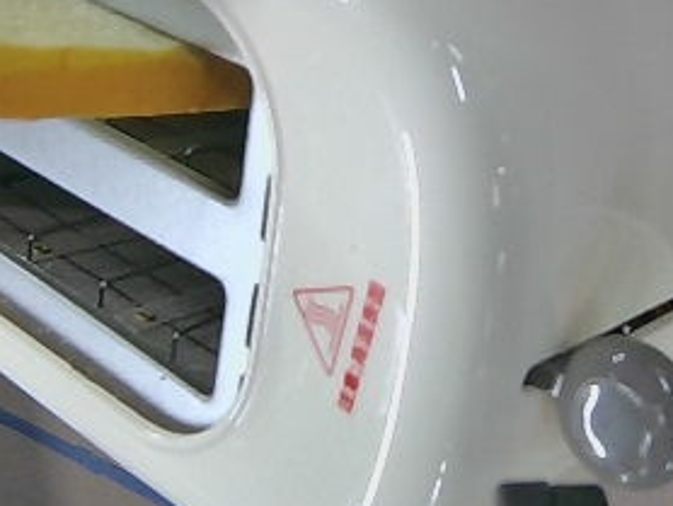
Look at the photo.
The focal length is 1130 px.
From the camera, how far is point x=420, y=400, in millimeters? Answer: ~180mm.
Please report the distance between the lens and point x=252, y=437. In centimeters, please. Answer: ~21.2cm.
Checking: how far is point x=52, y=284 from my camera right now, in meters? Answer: ~0.264m.
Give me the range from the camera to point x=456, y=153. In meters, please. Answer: ~0.166m.
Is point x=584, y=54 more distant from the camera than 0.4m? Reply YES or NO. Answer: NO.
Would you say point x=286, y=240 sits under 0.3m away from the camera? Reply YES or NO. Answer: YES.
